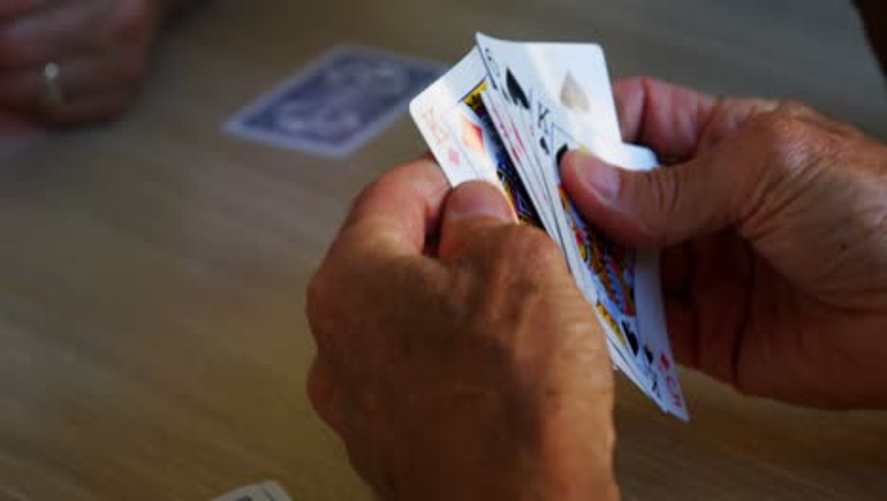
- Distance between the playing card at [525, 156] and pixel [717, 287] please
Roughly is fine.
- about 9 cm
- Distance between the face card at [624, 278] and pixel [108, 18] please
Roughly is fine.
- about 21 cm
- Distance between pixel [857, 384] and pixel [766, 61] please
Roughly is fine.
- about 19 cm
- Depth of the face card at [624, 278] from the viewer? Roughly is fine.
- about 41 cm
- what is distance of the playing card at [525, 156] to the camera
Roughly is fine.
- about 38 cm
